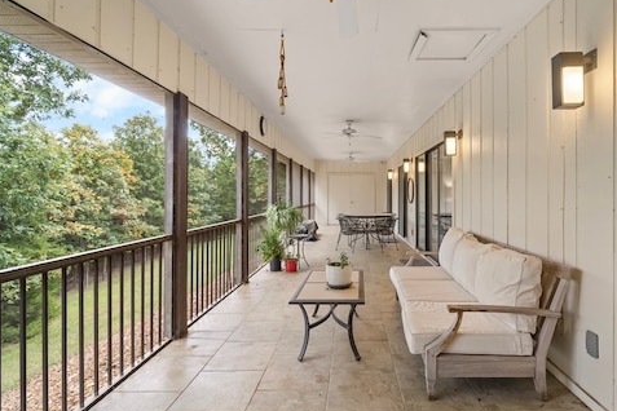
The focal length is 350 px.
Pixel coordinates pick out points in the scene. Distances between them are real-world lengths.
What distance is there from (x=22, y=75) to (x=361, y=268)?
16.4 feet

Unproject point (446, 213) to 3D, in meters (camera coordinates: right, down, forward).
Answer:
(2.25, 0.13, 5.38)

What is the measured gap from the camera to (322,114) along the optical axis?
6002mm

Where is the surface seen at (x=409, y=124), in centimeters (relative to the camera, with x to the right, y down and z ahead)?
(207, -164, 679)

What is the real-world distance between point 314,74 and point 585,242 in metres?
3.15

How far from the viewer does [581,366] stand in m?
2.02

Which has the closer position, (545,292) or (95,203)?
(545,292)

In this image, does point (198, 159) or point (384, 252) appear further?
point (384, 252)

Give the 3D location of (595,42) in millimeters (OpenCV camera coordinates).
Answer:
(1670, -951, 1806)

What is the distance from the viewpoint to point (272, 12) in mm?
2637

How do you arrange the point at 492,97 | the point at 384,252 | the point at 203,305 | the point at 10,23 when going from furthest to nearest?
the point at 384,252
the point at 203,305
the point at 492,97
the point at 10,23

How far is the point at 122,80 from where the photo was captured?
109 inches

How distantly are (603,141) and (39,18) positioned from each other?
3.02 metres

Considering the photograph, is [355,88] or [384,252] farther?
[384,252]

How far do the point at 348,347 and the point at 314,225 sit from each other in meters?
6.10

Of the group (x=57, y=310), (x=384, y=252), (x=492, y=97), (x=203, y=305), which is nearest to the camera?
(x=57, y=310)

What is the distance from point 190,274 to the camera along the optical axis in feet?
12.5

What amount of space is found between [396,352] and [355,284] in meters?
0.63

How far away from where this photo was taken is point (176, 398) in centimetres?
234

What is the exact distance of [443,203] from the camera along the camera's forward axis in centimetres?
564

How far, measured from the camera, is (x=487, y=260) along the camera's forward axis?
8.34ft

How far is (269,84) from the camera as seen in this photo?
14.4 ft

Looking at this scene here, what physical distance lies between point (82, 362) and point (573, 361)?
10.2ft
